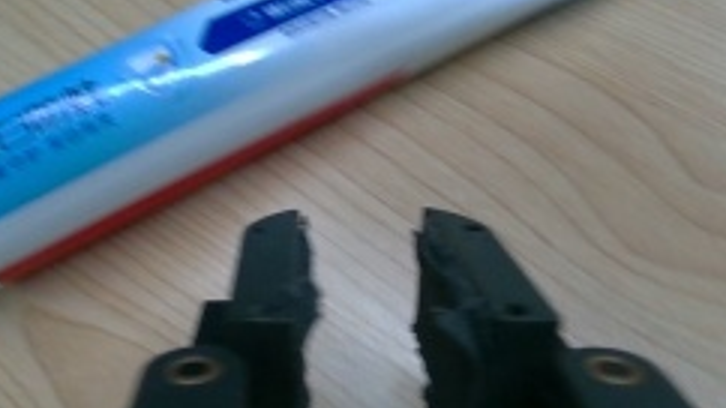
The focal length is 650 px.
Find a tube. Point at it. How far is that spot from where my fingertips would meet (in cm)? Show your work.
Where the fingertips would meet: at (356, 265), depth ~ 11.2 cm
Tube: at (226, 79), depth ~ 14.6 cm
Ahead = object depth - fingertip depth = 14.6 - 11.2 = 3.4 cm
Right of the fingertips ~ -2.6 cm
Down from the fingertips ~ -4.0 cm
Total distance = sqrt(ahead**2 + right**2 + down**2) = sqrt(3.4**2 + (-2.6)**2 + (-4.0)**2) = 5.9 cm
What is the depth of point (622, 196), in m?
0.151
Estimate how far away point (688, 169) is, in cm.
15.2
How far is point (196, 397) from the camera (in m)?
0.065
